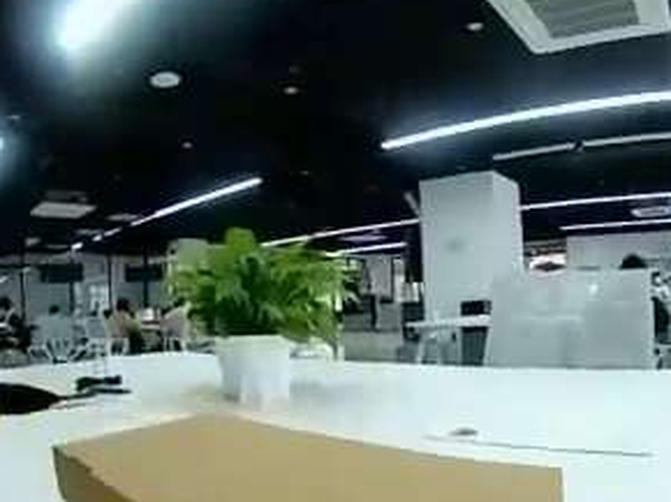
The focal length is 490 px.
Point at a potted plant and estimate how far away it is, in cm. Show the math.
Pixel: (262, 299)
Edges: (211, 337), (341, 270)
Apparent size = sqrt((341 - 211)**2 + (337 - 270)**2) = 146 px
Real size ~ 28.0 cm
Depth = focal length * real size / apparent size = 490 * 28.0 / 146 = 94.0 cm
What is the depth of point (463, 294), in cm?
530.4
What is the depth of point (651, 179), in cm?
501.2
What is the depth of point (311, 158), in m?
4.703
